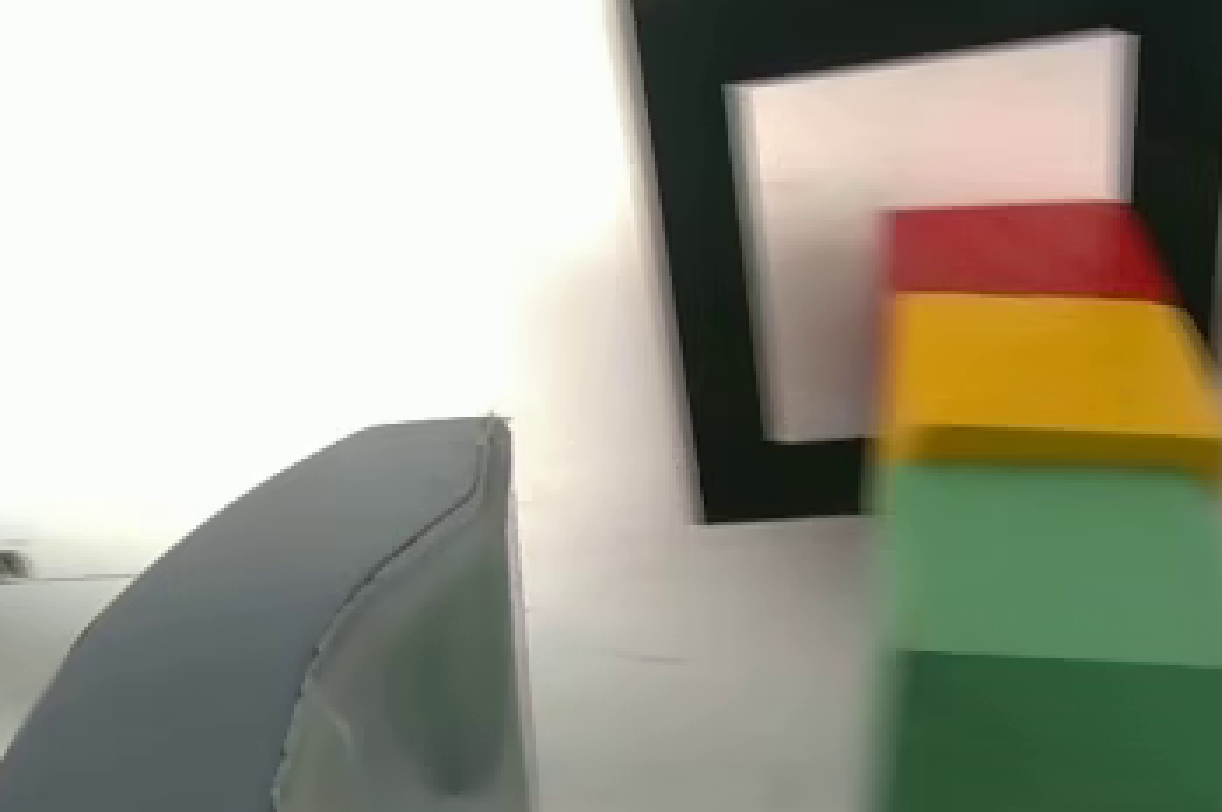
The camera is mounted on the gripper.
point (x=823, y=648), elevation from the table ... 0.0 inches
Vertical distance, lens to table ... 9.4 inches
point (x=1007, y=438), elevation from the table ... 3.2 inches
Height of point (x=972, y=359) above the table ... 2.4 inches
